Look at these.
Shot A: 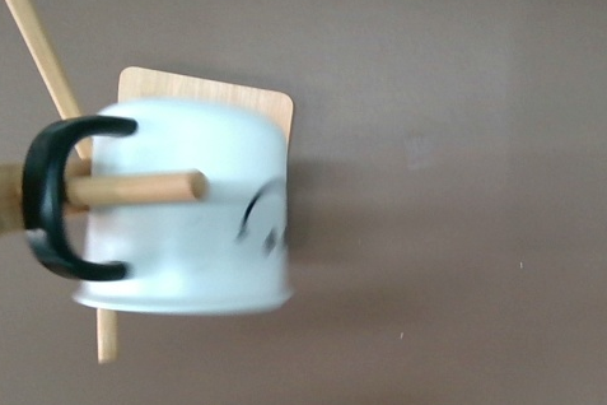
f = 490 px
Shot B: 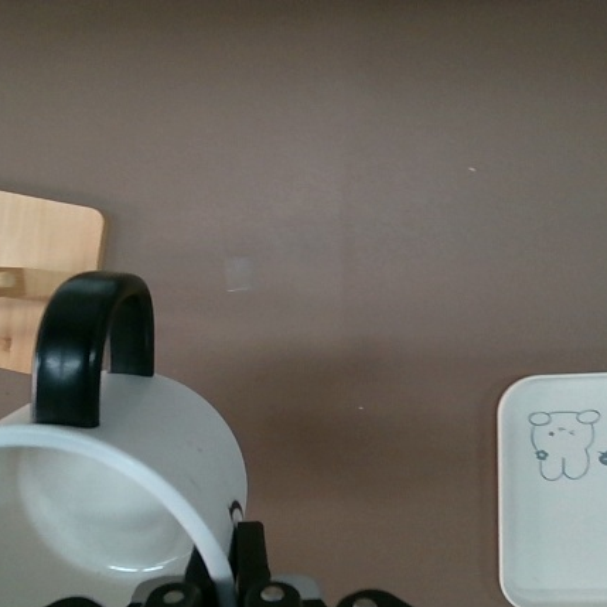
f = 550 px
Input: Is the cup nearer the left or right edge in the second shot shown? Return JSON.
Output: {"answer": "left"}
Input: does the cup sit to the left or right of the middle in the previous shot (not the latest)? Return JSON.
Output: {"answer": "left"}
